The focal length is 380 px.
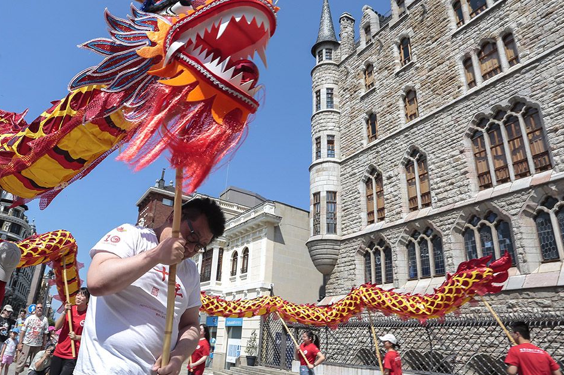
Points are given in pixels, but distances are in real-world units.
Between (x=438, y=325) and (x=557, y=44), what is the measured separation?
31.3 ft

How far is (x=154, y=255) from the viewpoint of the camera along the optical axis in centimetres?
144

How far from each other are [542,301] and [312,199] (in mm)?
10834

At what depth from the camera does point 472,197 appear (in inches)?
536

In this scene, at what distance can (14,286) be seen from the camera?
56465 mm

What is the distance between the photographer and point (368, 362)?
49.1 feet

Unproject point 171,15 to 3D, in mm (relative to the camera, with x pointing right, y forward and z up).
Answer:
(-685, 2342, 1072)

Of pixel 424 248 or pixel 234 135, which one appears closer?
pixel 234 135

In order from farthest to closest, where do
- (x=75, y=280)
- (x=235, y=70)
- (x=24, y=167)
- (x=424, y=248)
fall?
1. (x=424, y=248)
2. (x=75, y=280)
3. (x=24, y=167)
4. (x=235, y=70)

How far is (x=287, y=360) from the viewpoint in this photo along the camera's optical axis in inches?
648

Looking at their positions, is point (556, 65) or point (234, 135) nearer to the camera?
point (234, 135)

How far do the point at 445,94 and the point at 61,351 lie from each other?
50.8ft

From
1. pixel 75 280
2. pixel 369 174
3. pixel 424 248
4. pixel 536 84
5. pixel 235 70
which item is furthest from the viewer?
pixel 369 174

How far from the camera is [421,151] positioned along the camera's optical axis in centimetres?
1595

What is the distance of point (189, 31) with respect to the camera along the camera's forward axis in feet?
6.59

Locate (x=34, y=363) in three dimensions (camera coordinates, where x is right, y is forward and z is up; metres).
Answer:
(-5.15, 7.86, -3.68)

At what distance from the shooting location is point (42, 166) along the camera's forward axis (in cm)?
303

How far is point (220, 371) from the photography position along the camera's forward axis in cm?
1934

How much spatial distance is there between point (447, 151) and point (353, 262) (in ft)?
20.4

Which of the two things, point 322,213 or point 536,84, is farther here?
point 322,213

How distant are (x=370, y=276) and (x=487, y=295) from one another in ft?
18.0

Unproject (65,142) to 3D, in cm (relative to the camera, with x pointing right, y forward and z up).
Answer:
(-165, 285, 34)

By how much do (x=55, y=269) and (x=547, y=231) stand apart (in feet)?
41.6
